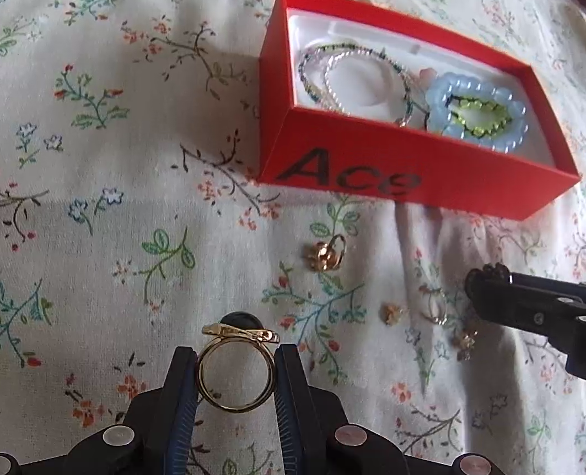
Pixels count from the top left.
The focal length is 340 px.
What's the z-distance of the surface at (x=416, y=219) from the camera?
It's roughly 21.9 centimeters from the lens.
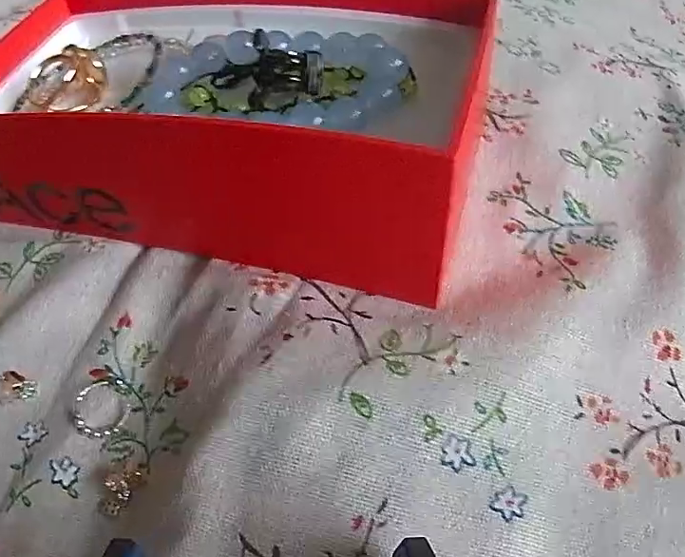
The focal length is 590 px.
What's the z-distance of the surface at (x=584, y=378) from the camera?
It's roughly 15.1 centimeters from the lens.
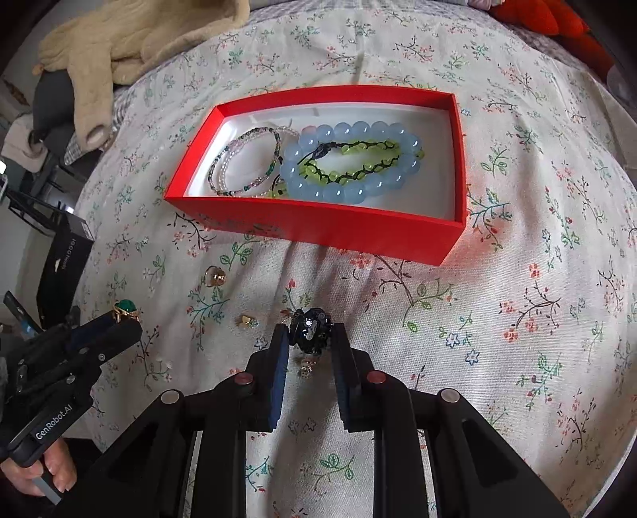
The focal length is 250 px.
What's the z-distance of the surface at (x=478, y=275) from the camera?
It's roughly 12.1 centimeters from the lens.
